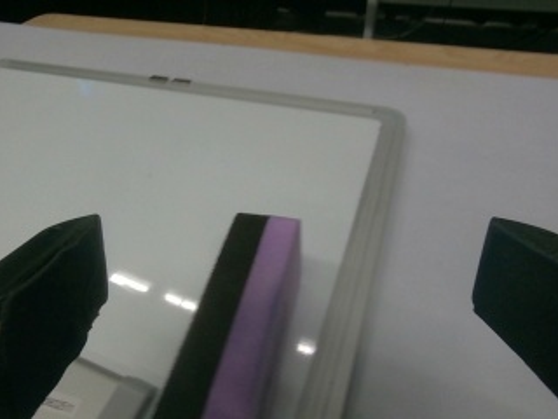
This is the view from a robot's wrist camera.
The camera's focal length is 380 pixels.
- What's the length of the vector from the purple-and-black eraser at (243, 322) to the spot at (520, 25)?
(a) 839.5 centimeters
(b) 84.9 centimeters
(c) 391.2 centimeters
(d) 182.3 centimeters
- (d)
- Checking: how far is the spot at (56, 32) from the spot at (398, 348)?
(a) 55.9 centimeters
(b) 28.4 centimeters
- (a)
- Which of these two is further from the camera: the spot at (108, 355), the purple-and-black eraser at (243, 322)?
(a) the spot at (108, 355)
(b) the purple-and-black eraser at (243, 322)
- (a)
